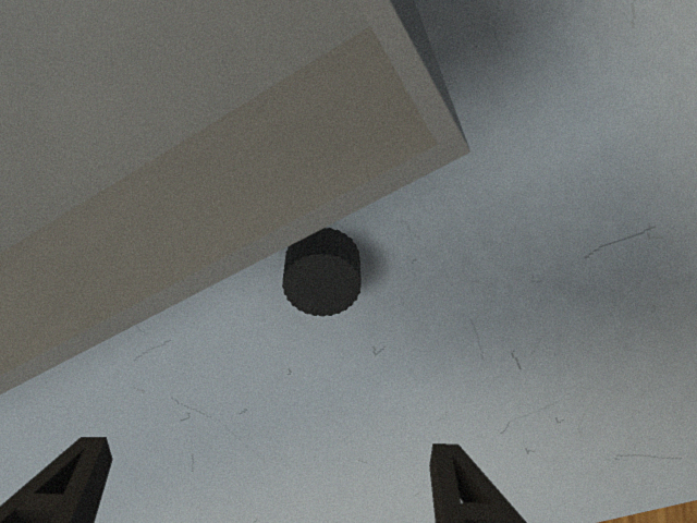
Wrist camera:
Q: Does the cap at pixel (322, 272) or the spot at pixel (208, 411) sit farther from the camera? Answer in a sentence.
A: Comparing the cap at pixel (322, 272) with the spot at pixel (208, 411), the object at greater depth is the spot at pixel (208, 411).
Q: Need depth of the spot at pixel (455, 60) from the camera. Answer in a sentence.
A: The spot at pixel (455, 60) appears at a camera distance of 159 mm.
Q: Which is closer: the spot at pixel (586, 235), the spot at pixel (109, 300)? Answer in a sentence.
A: Of the spot at pixel (586, 235) and the spot at pixel (109, 300), nearest the camera position is the spot at pixel (109, 300).
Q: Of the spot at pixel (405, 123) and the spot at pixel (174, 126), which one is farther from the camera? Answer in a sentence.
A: As for the spot at pixel (174, 126) and the spot at pixel (405, 123), the farther away is the spot at pixel (174, 126).
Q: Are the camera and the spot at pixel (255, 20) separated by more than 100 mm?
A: yes
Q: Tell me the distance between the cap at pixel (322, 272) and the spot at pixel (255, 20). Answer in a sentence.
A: A string stretched from the cap at pixel (322, 272) to the spot at pixel (255, 20) would measure 67 mm.
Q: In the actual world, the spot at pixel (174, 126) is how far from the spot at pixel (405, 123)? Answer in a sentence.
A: The estimated distance from the spot at pixel (405, 123) to the spot at pixel (174, 126) is 84 mm.
